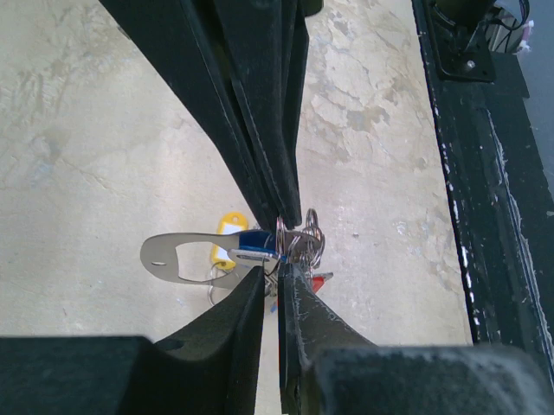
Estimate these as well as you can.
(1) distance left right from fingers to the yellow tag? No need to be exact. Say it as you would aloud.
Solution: Left: four centimetres.
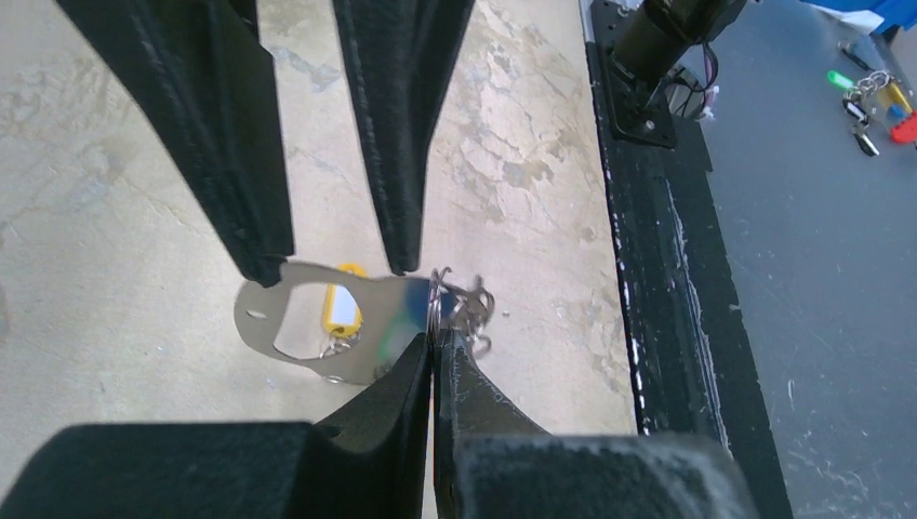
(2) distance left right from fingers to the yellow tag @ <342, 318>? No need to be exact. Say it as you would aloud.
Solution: Left: seven centimetres.
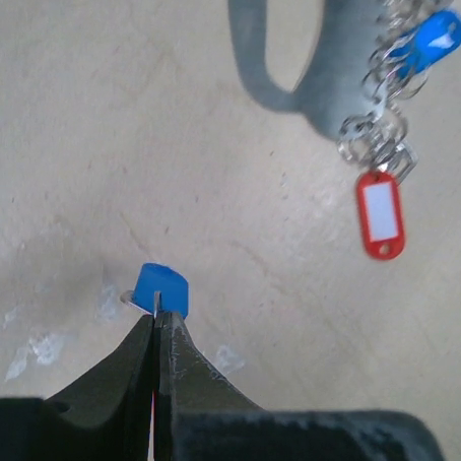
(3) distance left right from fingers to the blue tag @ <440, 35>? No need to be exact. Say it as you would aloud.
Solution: Right: fifteen centimetres.
